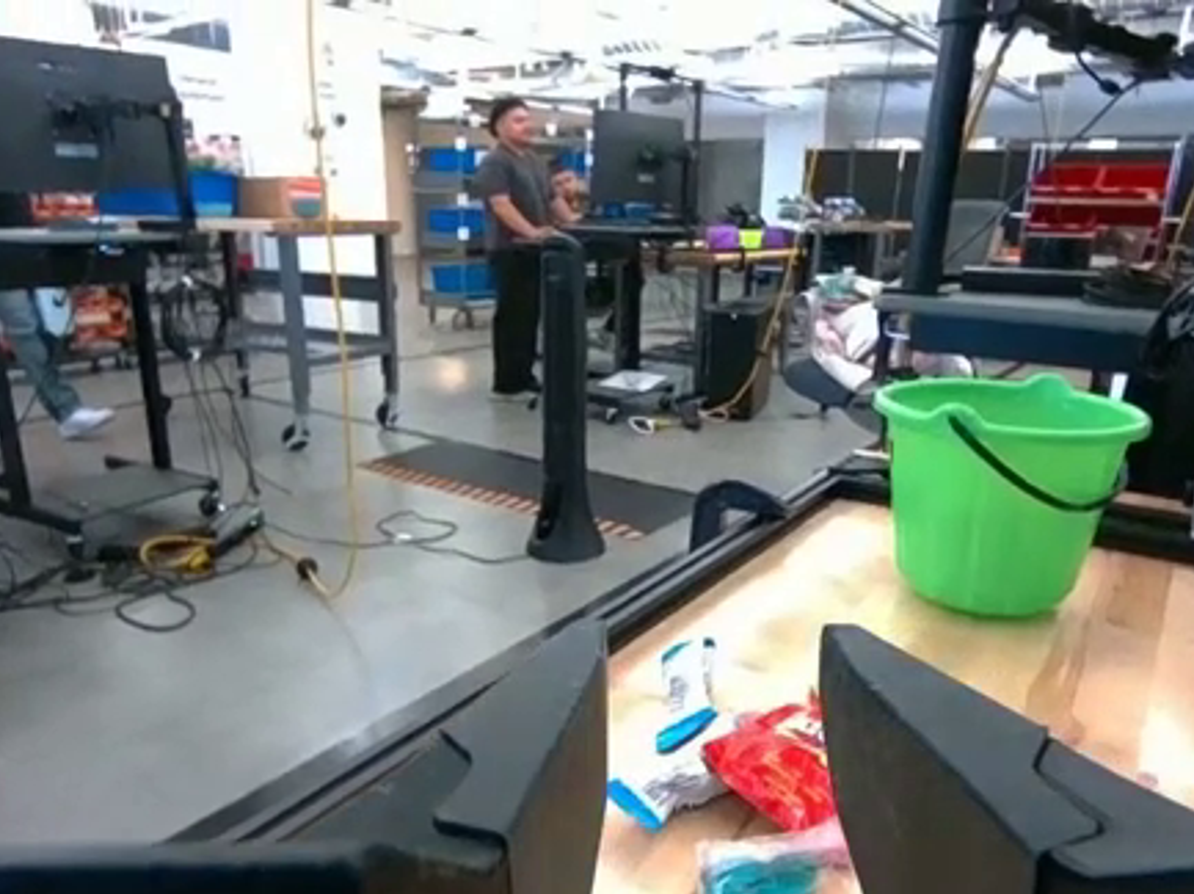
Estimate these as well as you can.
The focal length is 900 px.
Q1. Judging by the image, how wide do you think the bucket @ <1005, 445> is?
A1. about 5.2 inches

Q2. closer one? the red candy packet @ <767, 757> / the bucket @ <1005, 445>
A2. the red candy packet

